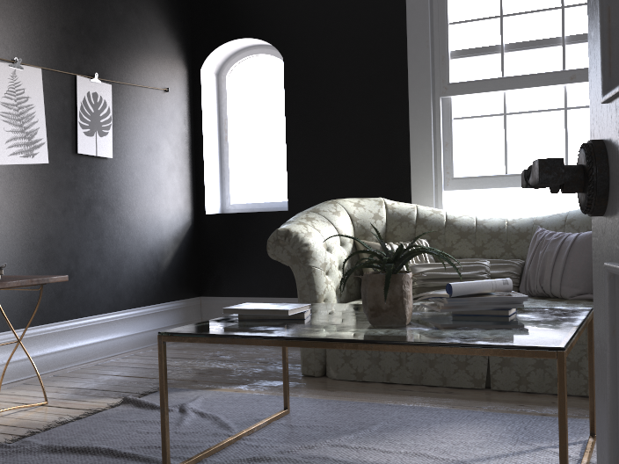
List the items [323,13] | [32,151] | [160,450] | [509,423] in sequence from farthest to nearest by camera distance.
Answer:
[323,13], [32,151], [509,423], [160,450]

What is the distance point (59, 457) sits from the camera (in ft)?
10.5

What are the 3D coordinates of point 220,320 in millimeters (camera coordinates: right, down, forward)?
(-372, 368, 3228)

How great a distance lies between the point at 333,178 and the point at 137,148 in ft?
5.37

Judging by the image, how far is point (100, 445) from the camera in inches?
133

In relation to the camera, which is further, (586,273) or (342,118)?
(342,118)

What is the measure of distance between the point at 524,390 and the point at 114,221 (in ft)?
10.9

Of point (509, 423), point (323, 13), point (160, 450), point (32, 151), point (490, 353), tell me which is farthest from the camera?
point (323, 13)

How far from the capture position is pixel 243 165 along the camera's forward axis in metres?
7.28

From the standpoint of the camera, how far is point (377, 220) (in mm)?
5518

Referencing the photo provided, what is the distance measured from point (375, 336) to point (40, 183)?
3.39 metres

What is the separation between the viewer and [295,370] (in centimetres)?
510

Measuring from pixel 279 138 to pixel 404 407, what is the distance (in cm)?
367

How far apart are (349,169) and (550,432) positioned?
3422mm

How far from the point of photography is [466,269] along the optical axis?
16.5 feet

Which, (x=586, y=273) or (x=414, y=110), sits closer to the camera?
(x=586, y=273)

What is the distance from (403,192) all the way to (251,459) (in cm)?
357

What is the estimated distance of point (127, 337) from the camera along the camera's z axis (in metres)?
6.04

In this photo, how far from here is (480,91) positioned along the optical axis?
5946mm

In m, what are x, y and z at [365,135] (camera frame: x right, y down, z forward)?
(0.45, -0.79, 6.43)

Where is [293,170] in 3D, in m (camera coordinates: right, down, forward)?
(-0.14, -0.53, 6.70)

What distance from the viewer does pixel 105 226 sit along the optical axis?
589cm

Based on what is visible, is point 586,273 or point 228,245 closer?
point 586,273
